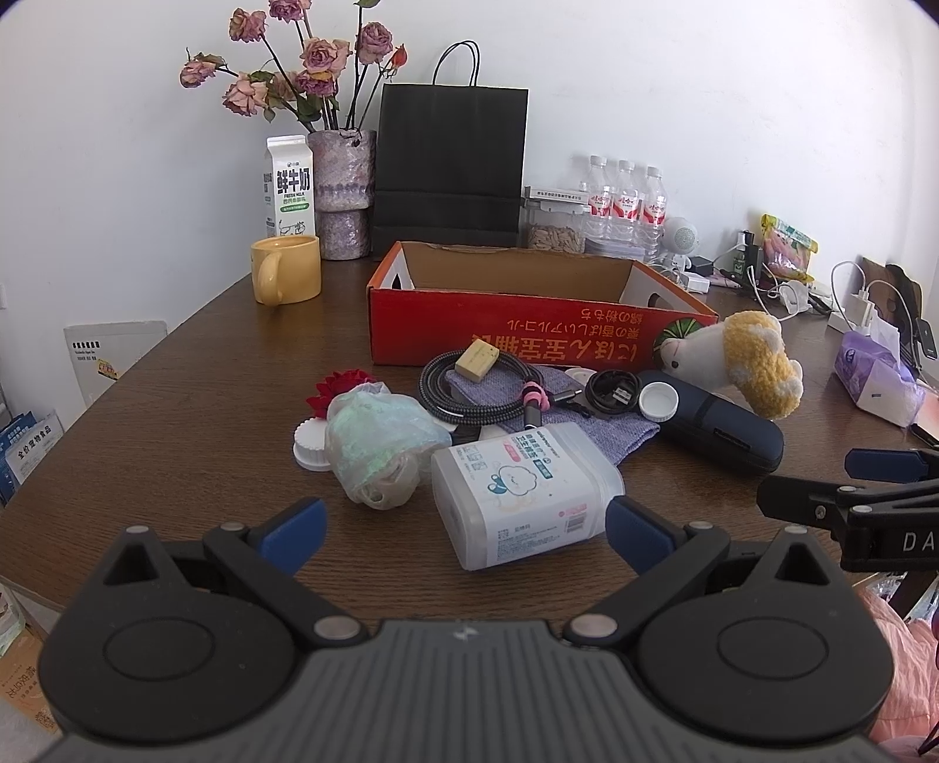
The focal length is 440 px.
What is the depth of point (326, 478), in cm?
25.4
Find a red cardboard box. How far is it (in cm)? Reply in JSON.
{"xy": [556, 308], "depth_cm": 35.9}
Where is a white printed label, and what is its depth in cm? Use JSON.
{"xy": [533, 493], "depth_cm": 19.4}
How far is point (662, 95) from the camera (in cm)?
69.4
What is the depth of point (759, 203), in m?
0.80
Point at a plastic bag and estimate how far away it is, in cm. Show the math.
Location: (382, 438)
Edges: (333, 399), (417, 484)
Size in the image = sqrt((417 - 333)^2 + (484 - 399)^2) = 120 px
Physical size ≈ 6.2 cm
Distance = focal length * physical size / size in the image = 440 * 6.2 / 120 = 22.7 cm
